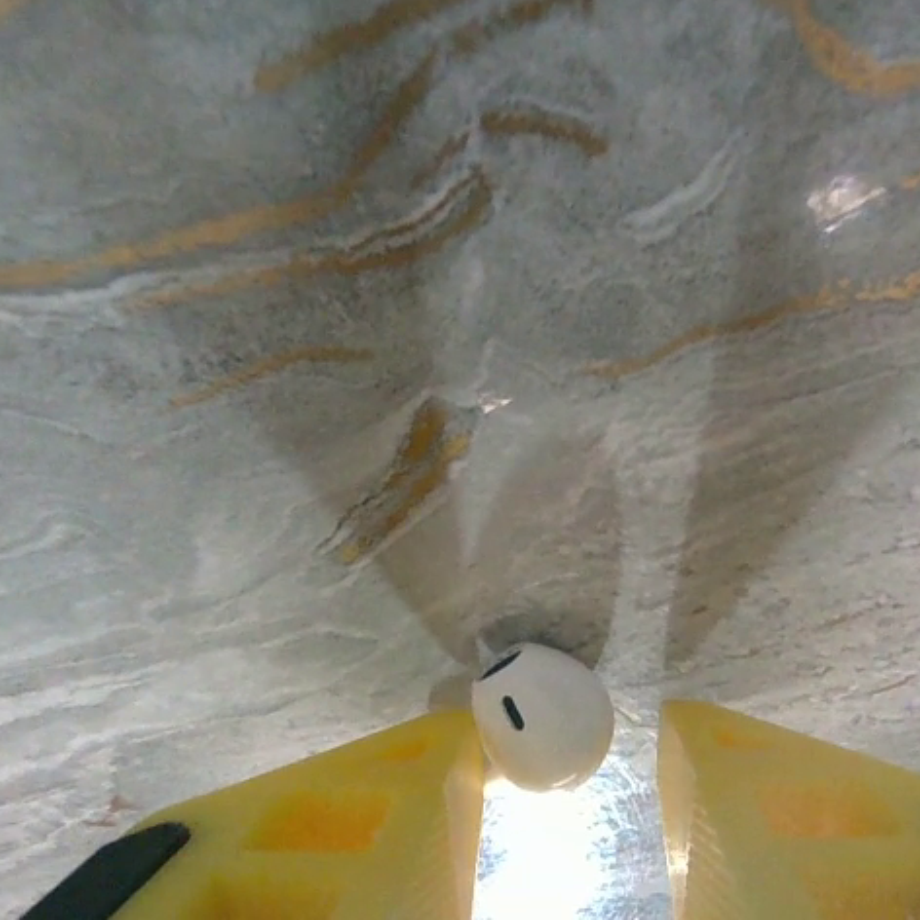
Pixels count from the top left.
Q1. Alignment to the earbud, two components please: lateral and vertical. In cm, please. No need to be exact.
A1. Left: 0 cm; up: 1 cm.

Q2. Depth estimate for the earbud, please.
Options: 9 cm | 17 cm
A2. 9 cm

